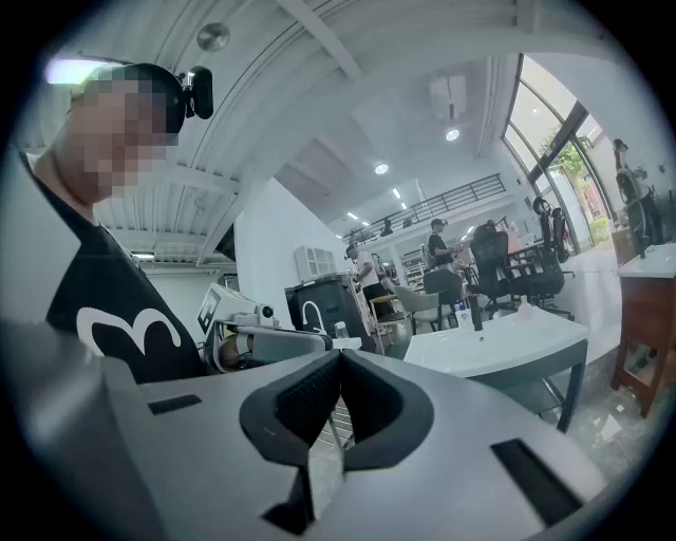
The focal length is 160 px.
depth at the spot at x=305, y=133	1.30 metres
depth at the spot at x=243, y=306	0.20 metres
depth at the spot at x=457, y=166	5.11 metres
